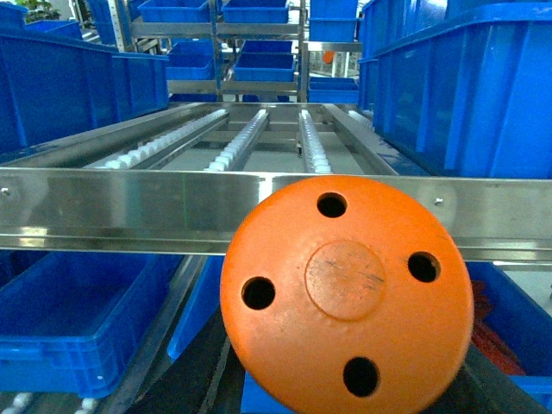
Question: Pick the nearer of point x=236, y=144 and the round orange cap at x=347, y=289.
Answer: the round orange cap at x=347, y=289

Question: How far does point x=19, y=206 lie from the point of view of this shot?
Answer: 38.5 cm

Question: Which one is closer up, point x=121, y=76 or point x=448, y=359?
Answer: point x=448, y=359

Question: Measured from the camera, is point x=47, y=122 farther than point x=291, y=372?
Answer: yes

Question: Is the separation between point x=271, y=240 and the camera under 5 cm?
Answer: no

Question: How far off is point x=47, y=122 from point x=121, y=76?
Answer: 35.3 cm

